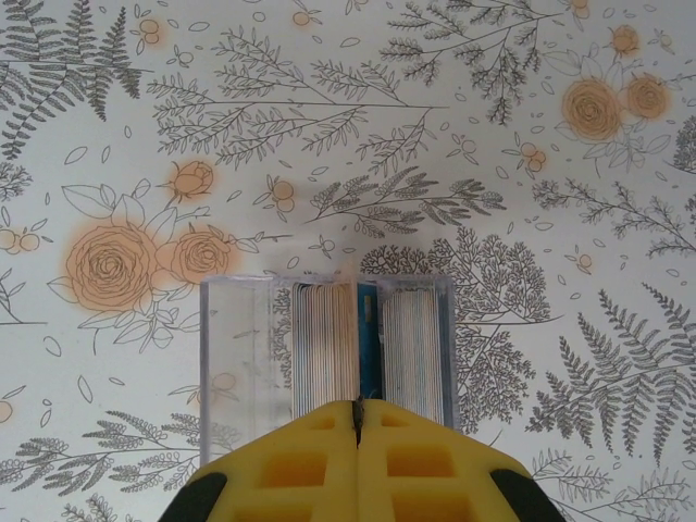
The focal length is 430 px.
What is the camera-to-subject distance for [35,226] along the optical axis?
0.20 m

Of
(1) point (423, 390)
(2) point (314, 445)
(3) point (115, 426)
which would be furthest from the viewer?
(3) point (115, 426)

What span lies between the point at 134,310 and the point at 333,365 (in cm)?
11.2

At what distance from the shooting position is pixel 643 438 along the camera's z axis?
0.777 ft

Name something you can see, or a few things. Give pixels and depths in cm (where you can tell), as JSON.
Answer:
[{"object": "floral-printed tabletop", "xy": [489, 143], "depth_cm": 24.2}, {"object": "clear transparent plastic tray", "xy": [234, 360]}, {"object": "thin light-blue plastic credit cards", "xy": [327, 348], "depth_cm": 14.7}]

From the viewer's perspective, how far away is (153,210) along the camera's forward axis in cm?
20.7

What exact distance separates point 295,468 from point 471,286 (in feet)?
0.58

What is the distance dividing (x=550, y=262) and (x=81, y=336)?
24.5cm

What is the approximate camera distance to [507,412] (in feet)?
0.74

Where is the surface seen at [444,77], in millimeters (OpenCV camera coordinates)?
(53, -105, 242)

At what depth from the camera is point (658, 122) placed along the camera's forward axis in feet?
0.86

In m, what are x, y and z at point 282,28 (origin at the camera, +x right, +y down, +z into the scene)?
(-0.038, -0.126, 0.229)

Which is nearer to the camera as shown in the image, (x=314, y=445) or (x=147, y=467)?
(x=314, y=445)

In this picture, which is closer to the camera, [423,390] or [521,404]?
[423,390]

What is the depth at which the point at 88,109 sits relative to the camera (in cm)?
20.8

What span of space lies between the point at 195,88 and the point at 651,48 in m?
0.28

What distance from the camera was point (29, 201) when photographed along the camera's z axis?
199 millimetres

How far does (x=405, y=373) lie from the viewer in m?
0.16
